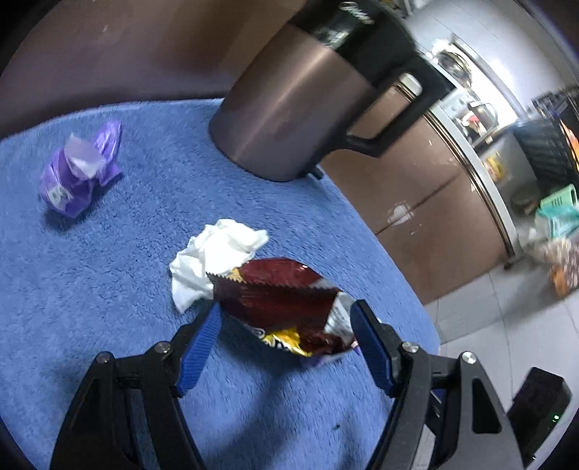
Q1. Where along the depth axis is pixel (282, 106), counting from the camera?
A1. roughly 0.186 metres

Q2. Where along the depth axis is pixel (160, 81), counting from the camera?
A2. roughly 0.201 metres

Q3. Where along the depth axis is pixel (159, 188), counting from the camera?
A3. roughly 0.158 metres

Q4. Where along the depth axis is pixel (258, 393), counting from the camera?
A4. roughly 0.124 metres

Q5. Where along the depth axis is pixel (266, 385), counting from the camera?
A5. roughly 0.131 metres

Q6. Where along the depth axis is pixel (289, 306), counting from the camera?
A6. roughly 0.100 metres

